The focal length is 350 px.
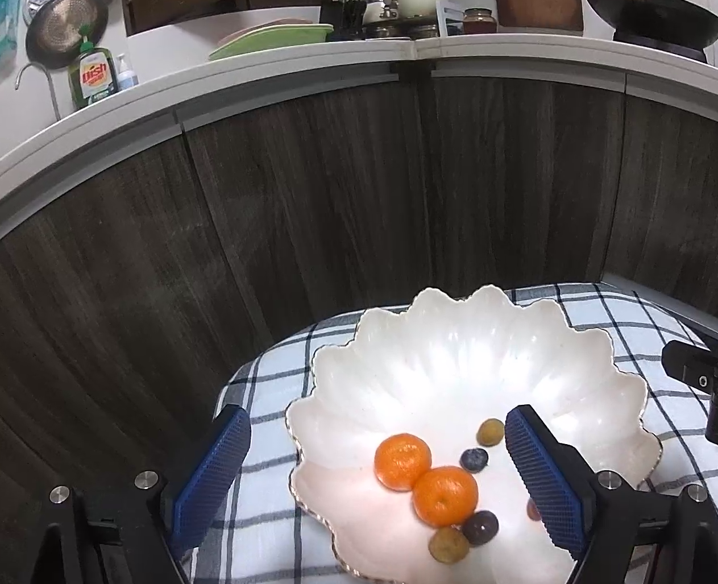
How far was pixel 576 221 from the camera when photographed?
1.625ft

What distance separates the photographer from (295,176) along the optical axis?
48.1 centimetres

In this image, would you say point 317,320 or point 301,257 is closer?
point 301,257

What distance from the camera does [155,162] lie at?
0.333m

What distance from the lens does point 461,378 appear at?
1.050 feet

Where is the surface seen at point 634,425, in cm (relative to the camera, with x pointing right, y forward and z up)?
(21.0, 19.1, -9.9)

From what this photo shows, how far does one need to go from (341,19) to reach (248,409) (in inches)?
40.47

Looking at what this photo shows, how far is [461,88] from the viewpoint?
1.708ft

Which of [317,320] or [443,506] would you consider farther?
[317,320]

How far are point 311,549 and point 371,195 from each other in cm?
53.7

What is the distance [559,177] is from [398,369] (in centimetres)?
42.2

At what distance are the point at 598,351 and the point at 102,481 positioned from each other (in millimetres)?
653

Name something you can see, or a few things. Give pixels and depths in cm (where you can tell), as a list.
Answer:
- checked cloth [268,569]: 19.7 cm
- wok [654,17]
- blueberry [474,459]: 23.7 cm
- white scalloped bowl [467,359]: 32.5 cm

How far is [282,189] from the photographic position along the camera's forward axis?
0.473 metres

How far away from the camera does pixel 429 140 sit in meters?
0.632

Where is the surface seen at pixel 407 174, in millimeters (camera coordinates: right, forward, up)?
(93, 652, 230)

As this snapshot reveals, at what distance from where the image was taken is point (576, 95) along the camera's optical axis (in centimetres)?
38.5

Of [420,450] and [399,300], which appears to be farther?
[399,300]
